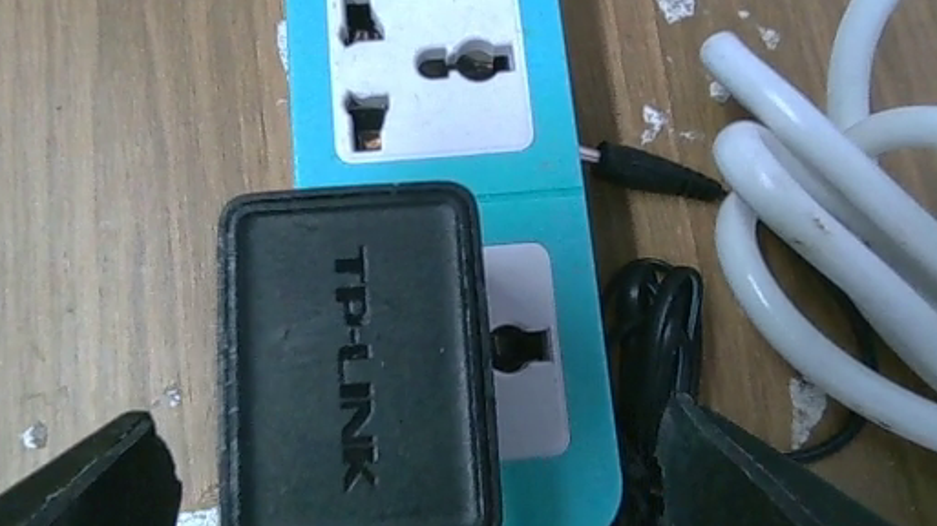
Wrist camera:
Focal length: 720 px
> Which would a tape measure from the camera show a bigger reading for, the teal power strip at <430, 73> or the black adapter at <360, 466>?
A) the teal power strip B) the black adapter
A) the teal power strip
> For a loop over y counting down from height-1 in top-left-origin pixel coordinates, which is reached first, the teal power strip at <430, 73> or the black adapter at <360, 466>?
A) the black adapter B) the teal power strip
A) the black adapter
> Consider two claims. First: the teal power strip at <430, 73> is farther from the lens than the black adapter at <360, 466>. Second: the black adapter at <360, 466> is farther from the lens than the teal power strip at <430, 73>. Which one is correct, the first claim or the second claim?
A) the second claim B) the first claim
B) the first claim
